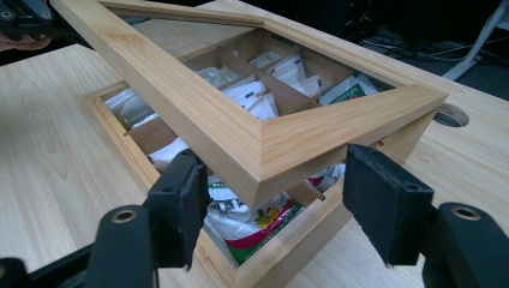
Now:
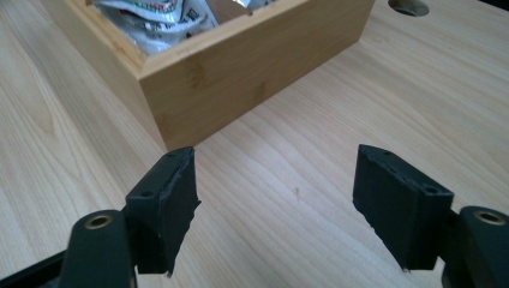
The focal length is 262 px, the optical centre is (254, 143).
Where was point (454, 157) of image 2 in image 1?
out of view
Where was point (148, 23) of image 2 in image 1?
[222, 203]
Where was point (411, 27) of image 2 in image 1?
[455, 140]
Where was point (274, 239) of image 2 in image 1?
out of view
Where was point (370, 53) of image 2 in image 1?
[420, 178]
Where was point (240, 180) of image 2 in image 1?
out of view
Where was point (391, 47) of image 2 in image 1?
[441, 168]
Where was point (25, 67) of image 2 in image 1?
[92, 207]
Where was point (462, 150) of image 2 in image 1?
out of view
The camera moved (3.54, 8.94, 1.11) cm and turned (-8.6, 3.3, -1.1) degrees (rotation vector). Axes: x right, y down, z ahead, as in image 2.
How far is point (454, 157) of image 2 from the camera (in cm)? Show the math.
In image 1: out of view, so can't triangulate
Depth by eye ≈ 19.4 cm
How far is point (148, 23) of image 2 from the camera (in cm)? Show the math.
In image 1: (222, 203)
Lens distortion: small
With the camera's turn undone = (222, 203) rotated by (8.6, -3.3, 1.1) degrees = (207, 162)
Shift in y = 162 − 23 = 139 px
Pixels from centre = 162 − 143 = 19 px
Depth = (focal length × move down − pixels from centre × move ahead) / shift = (262 × 8.94 − 19 × 1.11) / 139 = (2342.28 − 21.09) / 139 = 2321.19 / 139 = 16.7 cm
